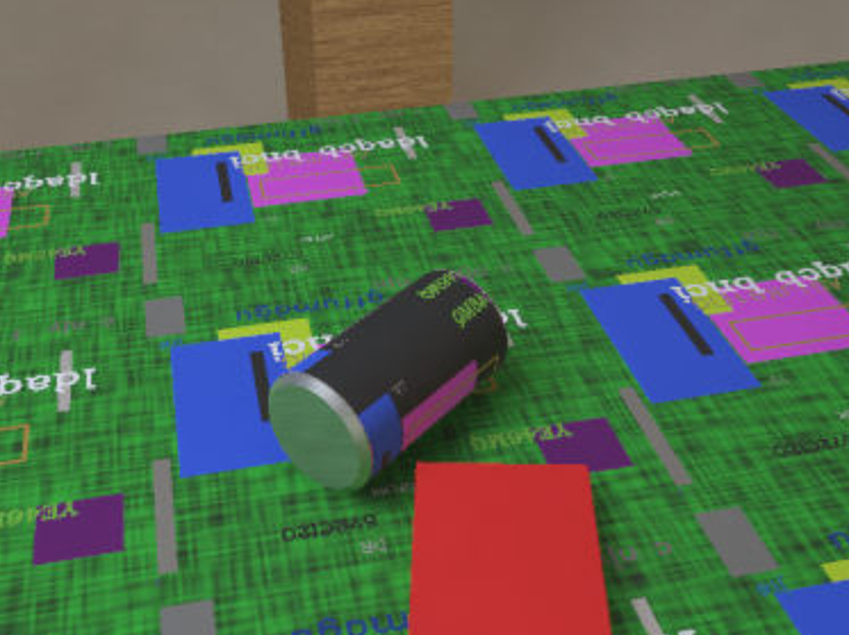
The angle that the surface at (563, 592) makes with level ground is 0°.
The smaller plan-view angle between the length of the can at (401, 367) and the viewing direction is 38°.
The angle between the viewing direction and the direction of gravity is 56°.
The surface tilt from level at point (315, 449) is 90°.
